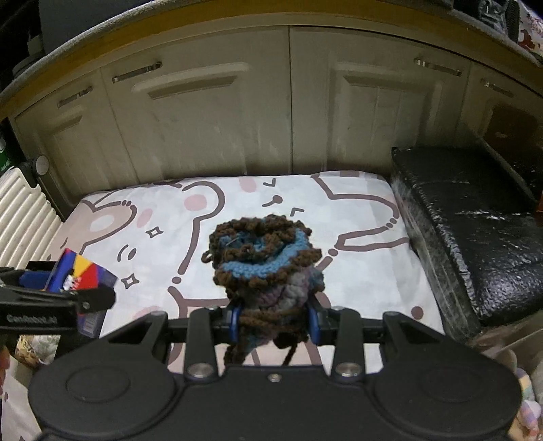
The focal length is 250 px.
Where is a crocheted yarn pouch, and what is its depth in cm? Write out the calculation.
Pixel: (263, 257)
Opposite edges: (257, 217), (271, 341)
Span in pixels = √((271 − 257)² + (341 − 217)²) = 125 px
Physical span ≈ 6.5 cm
Depth = focal length × physical span ÷ span in pixels = 250 × 6.5 ÷ 125 = 13.0 cm
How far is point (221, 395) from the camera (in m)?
0.05
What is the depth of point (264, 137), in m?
0.45
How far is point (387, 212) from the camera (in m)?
0.41
